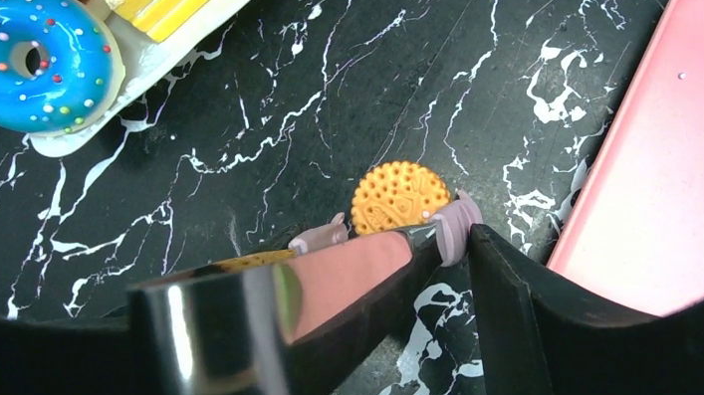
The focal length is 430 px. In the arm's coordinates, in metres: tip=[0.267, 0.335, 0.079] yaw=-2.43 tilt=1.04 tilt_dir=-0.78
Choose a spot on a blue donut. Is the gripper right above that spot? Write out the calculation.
Blue donut: pixel (40, 59)
Spot straight below the gripper: (408, 239)
Error right in the picture ≈ -0.166 m
Error up in the picture ≈ 0.084 m
Picture right, in the arm's axes = (cos(yaw), sin(yaw)) = (cos(-2.43), sin(-2.43)) = (-0.757, -0.653)
Picture up, in the arm's axes = (-sin(yaw), cos(yaw)) = (0.653, -0.757)
Move = error right · picture right + error up · picture up = -0.166 · (-0.757, -0.653) + 0.084 · (0.653, -0.757) = (0.181, 0.045) m
New position = tip + move = (0.267, 0.335) + (0.181, 0.045) = (0.448, 0.380) m
Distance to move = √(0.181² + 0.045²) = 0.187 m
Lined up (within 0.02 m)? 0.187 ≥ 0.02, so no
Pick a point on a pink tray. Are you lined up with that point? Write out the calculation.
Pink tray: pixel (703, 168)
Spot straight below the gripper: (408, 239)
Error right in the picture ≈ 0.139 m
Error up in the picture ≈ 0.029 m
Picture right, in the arm's axes = (cos(yaw), sin(yaw)) = (cos(-2.43), sin(-2.43)) = (-0.757, -0.653)
Picture up, in the arm's axes = (-sin(yaw), cos(yaw)) = (0.653, -0.757)
Move = error right · picture right + error up · picture up = 0.139 · (-0.757, -0.653) + 0.029 · (0.653, -0.757) = (-0.086, -0.113) m
New position = tip + move = (0.267, 0.335) + (-0.086, -0.113) = (0.181, 0.222) m
Distance to move = √((-0.086)² + (-0.113)²) = 0.142 m
Lined up (within 0.02 m)? 0.142 ≥ 0.02, so no
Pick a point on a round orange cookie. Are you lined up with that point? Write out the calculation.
Round orange cookie: pixel (399, 198)
Spot straight below the gripper: (408, 239)
Error right in the picture ≈ -0.003 m
Error up in the picture ≈ 0.018 m
Picture right, in the arm's axes = (cos(yaw), sin(yaw)) = (cos(-2.43), sin(-2.43)) = (-0.757, -0.653)
Picture up, in the arm's axes = (-sin(yaw), cos(yaw)) = (0.653, -0.757)
Move = error right · picture right + error up · picture up = -0.003 · (-0.757, -0.653) + 0.018 · (0.653, -0.757) = (0.014, -0.012) m
New position = tip + move = (0.267, 0.335) + (0.014, -0.012) = (0.281, 0.323) m
Distance to move = √(0.014² + (-0.012)²) = 0.018 m
Lined up (within 0.02 m)? 0.018 < 0.02, so yes
